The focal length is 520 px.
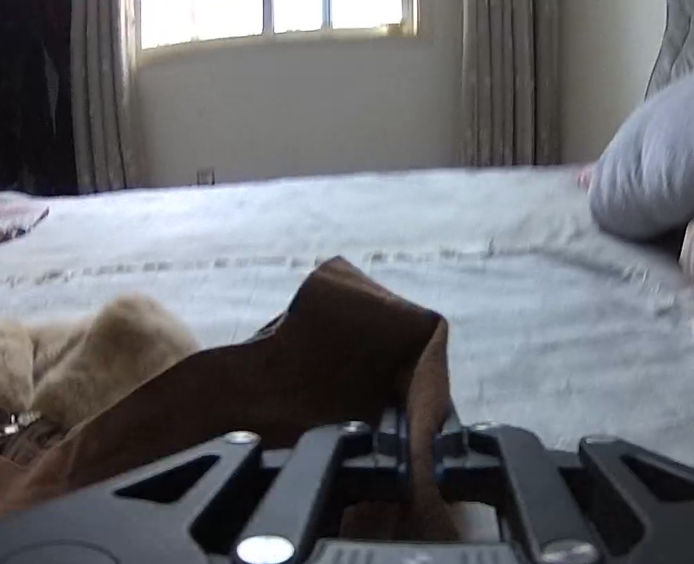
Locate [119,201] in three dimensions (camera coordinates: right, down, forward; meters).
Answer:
(-0.593, -0.206, 1.237)

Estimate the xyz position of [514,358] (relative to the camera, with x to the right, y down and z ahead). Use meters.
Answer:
(0.144, 0.067, 0.427)

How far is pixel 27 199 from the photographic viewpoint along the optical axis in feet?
4.295

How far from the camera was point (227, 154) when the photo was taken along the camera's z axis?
2.300 meters

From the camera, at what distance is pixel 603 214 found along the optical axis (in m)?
0.735

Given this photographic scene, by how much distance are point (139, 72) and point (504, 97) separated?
65.68 inches

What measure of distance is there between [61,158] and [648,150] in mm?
2287

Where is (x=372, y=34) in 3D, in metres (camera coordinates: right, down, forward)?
(0.089, -1.117, 2.144)

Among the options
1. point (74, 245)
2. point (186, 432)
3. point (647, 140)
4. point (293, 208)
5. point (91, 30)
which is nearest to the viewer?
point (186, 432)

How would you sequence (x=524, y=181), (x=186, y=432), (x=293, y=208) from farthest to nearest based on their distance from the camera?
(x=524, y=181)
(x=293, y=208)
(x=186, y=432)

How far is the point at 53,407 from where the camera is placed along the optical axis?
0.946ft

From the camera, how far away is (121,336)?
0.346m

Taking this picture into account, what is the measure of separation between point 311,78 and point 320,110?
0.156 metres

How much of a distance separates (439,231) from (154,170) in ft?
6.219

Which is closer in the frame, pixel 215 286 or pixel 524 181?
pixel 215 286

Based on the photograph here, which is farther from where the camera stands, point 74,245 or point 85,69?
point 85,69

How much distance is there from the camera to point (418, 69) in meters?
2.174

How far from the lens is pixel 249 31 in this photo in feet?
7.295

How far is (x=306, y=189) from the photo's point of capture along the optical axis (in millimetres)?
1199

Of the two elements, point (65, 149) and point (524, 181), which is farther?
point (65, 149)

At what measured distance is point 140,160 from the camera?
2.224m

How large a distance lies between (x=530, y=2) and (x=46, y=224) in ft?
6.721

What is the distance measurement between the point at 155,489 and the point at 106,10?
245.1 centimetres
